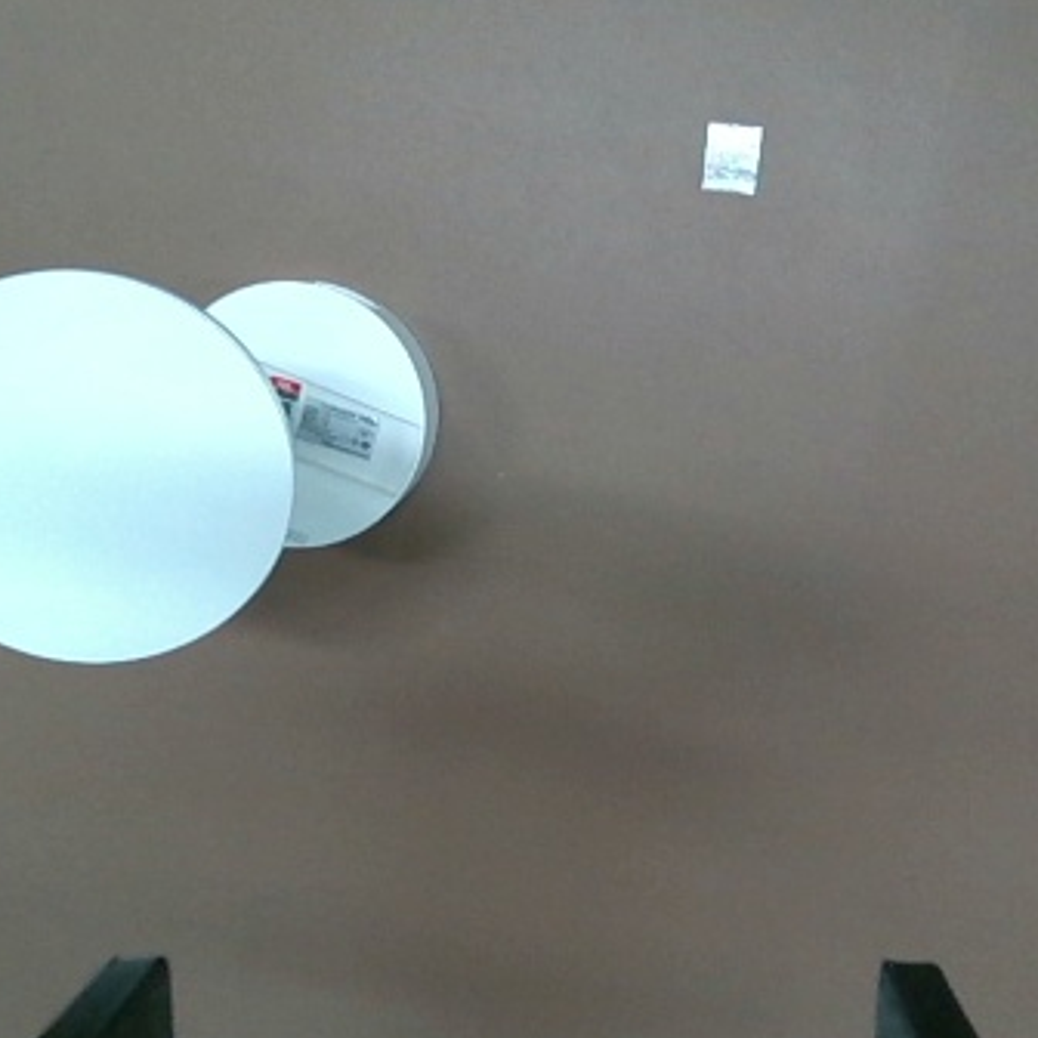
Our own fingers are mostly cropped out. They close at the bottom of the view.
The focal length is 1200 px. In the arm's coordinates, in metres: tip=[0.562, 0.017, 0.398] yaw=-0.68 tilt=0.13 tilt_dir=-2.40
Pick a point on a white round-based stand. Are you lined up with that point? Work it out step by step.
White round-based stand: pixel (350, 375)
Where the gripper would land: (597, 480)
Offset right in the image ≈ -0.106 m
Offset up in the image ≈ 0.053 m
Image right, in the arm's axes = (cos(yaw), sin(yaw)) = (cos(-0.68), sin(-0.68)) = (0.778, -0.629)
Image up, in the arm's axes = (-sin(yaw), cos(yaw)) = (0.629, 0.778)
Move = offset right × image right + offset up × image up = -0.106 × (0.778, -0.629) + 0.053 × (0.629, 0.778) = (-0.049, 0.108) m
Target = tip + move = (0.562, 0.017) + (-0.049, 0.108) = (0.513, 0.125) m
Distance to move = √((-0.049)² + 0.108²) = 0.119 m
Lined up (within 0.02 m)? 0.119 ≥ 0.02, so no
